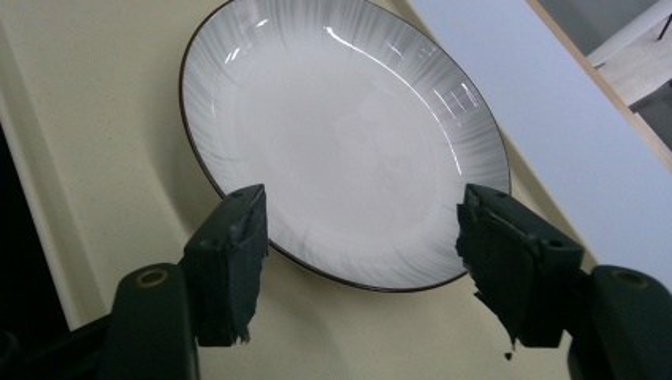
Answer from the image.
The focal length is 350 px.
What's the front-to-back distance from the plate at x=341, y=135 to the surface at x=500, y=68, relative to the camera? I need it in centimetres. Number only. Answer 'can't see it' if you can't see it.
12.5

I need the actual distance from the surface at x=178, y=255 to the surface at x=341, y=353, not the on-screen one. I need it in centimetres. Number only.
8.2

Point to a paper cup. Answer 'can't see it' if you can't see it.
can't see it

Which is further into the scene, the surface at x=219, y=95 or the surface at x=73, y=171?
surface at x=219, y=95

